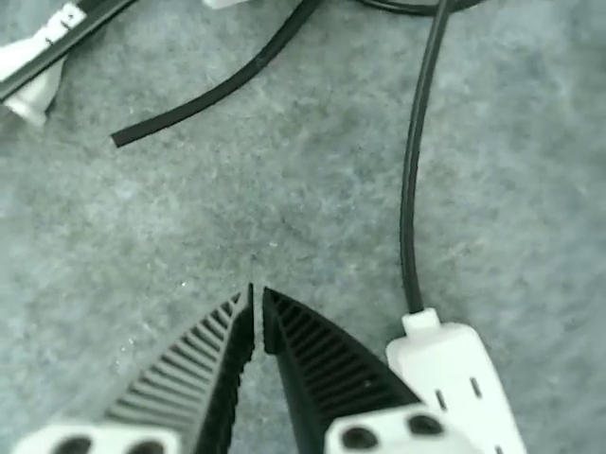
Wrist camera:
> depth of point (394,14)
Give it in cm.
Its depth is about 15.7 centimeters.
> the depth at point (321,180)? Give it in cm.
15.3 centimeters, roughly.
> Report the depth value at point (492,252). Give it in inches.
Approximately 6.2 inches.
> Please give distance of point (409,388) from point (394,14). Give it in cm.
Approximately 13.3 centimeters.
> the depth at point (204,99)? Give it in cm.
14.8 centimeters or so.
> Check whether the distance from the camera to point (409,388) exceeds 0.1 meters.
no
